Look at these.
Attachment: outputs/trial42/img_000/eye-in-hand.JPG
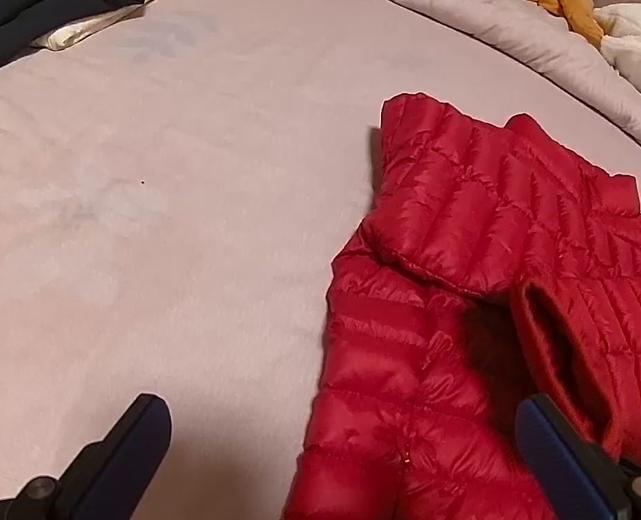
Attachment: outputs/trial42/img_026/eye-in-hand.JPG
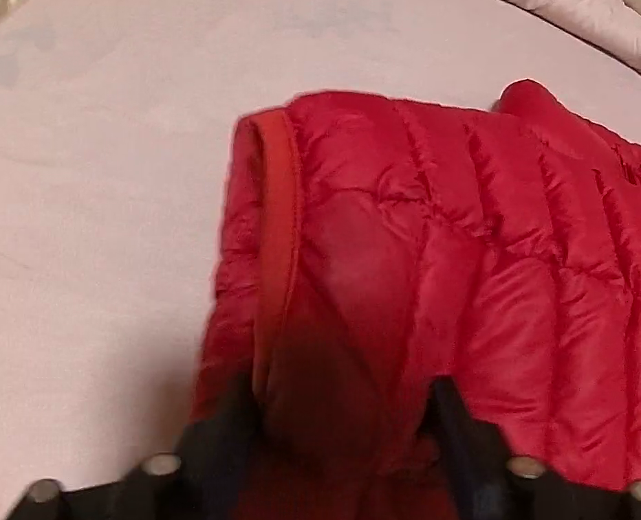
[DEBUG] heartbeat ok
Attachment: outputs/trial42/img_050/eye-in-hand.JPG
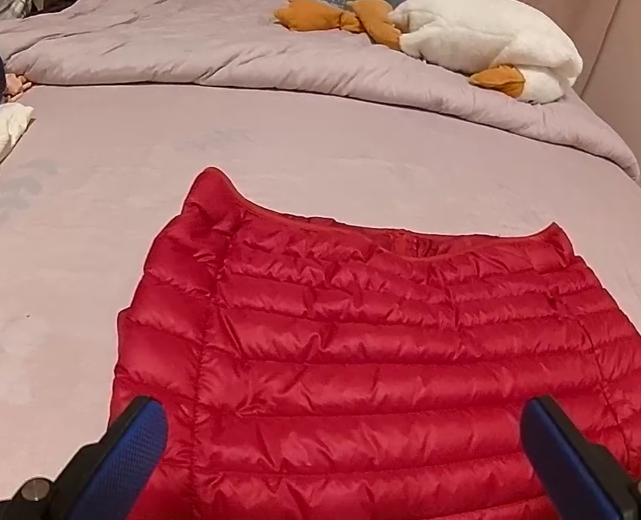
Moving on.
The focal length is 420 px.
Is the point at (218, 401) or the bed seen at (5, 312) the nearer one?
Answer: The point at (218, 401)
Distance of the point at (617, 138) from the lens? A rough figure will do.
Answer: Roughly 813 millimeters
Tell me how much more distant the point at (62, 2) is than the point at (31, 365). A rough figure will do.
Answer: Roughly 624 millimeters
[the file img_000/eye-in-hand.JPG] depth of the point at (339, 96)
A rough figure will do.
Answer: Roughly 384 millimeters
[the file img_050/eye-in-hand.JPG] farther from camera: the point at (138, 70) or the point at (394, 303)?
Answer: The point at (138, 70)
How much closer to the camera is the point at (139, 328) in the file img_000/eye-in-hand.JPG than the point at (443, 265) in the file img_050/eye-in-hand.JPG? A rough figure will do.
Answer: 115 millimeters
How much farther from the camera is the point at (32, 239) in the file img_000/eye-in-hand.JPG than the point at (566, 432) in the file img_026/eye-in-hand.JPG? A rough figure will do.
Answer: 112 millimeters
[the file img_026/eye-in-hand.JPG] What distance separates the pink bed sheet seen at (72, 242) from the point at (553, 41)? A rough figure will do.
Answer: Roughly 515 millimeters
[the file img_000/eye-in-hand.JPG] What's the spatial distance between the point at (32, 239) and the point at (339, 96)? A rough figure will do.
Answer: Roughly 292 millimeters
